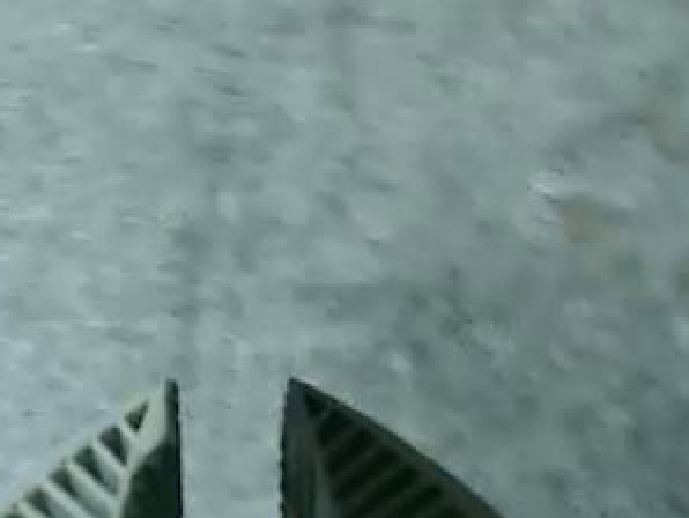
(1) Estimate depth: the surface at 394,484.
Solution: 114 mm
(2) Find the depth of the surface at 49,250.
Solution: 191 mm
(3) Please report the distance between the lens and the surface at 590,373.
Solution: 180 mm
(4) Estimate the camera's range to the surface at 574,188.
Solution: 186 mm
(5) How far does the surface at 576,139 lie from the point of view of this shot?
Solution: 187 mm
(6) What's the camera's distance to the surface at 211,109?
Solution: 193 mm
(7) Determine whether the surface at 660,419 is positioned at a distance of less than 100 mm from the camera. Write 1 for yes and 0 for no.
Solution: 0
